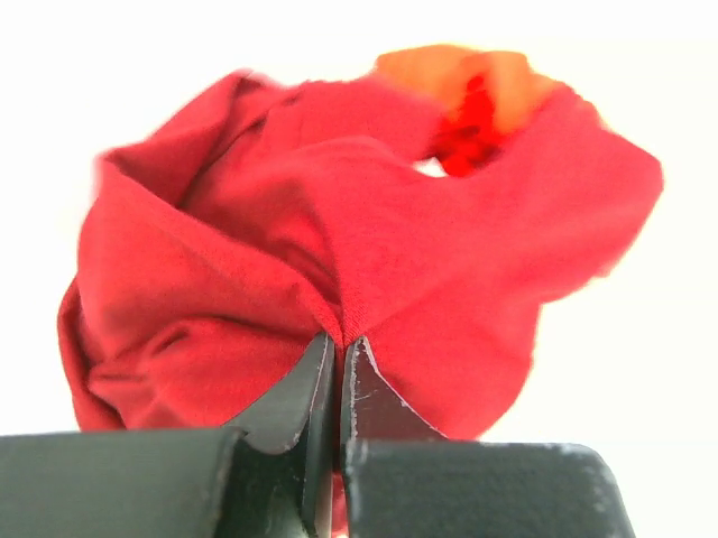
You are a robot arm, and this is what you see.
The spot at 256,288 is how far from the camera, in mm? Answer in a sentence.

The depth of the spot at 256,288 is 149mm.

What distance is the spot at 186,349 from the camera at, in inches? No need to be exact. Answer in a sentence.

The distance between the lens and the spot at 186,349 is 6in.

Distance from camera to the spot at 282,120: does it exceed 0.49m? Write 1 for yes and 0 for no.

0

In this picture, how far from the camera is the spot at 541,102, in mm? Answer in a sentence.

Relative to the camera, the spot at 541,102 sits at a depth of 226mm.

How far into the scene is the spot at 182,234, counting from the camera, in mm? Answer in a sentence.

Measured from the camera, the spot at 182,234 is 158mm away.

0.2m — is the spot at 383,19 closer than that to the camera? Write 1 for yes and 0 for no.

0

